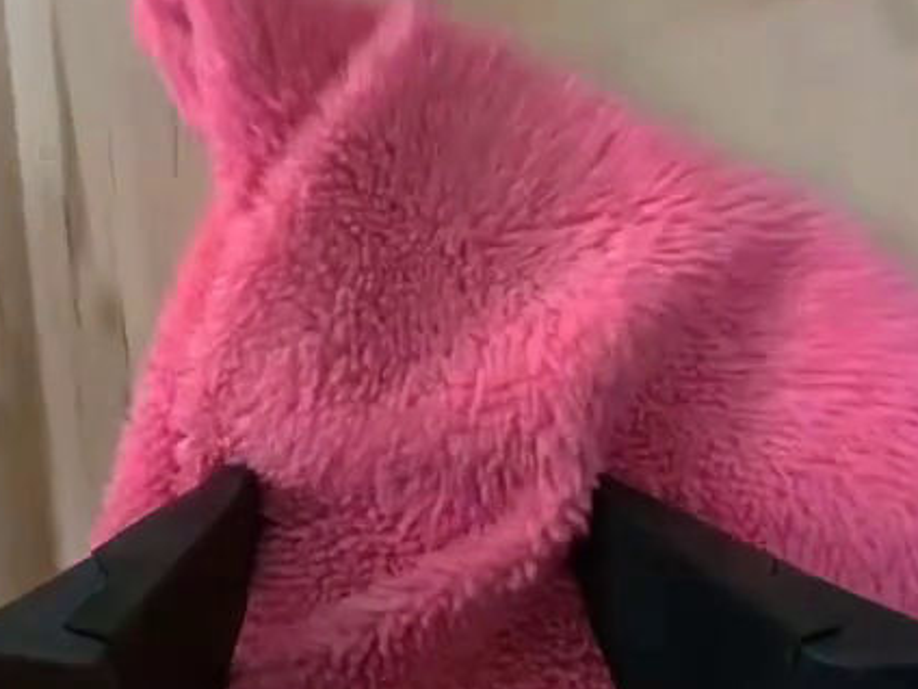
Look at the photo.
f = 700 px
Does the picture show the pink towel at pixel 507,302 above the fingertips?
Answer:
Yes.
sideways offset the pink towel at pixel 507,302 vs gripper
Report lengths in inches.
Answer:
Roughly 0.6in to the right.
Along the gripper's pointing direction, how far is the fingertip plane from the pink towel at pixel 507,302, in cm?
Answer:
I'd say 1.5cm.
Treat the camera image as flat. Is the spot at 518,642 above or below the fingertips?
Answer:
In the camera image, the spot at 518,642 is below the fingertips.
